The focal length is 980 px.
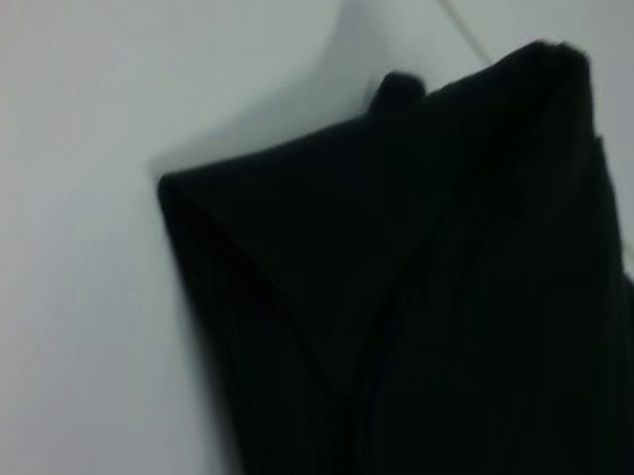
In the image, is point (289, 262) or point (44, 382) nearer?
point (44, 382)

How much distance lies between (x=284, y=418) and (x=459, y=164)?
0.104 m

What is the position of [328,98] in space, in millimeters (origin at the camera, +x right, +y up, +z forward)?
(3, 37, 263)

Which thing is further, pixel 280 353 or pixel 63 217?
pixel 280 353

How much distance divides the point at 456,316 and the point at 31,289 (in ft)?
0.387

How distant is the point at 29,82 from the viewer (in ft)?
0.600

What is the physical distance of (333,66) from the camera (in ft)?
0.888

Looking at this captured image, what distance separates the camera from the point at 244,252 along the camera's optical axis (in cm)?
20.8

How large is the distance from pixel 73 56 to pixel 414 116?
0.350 feet

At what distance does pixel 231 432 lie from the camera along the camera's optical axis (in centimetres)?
19.2

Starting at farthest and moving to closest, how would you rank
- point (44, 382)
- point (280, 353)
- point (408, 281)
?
1. point (408, 281)
2. point (280, 353)
3. point (44, 382)

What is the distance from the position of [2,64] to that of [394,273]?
106 mm

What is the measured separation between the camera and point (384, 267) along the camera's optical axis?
9.41 inches

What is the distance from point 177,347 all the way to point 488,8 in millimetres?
226

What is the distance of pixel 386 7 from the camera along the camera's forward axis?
307 millimetres

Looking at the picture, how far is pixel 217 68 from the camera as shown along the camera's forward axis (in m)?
0.230

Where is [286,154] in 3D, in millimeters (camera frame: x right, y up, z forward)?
(-7, 20, 231)

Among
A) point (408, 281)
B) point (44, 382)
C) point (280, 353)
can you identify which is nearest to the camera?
point (44, 382)

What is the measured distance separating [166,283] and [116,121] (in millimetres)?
35

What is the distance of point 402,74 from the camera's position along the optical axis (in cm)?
29.5

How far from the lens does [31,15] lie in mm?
189

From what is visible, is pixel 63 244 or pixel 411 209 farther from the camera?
pixel 411 209

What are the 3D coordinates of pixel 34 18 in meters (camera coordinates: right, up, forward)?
(-0.055, 0.042, 0.189)
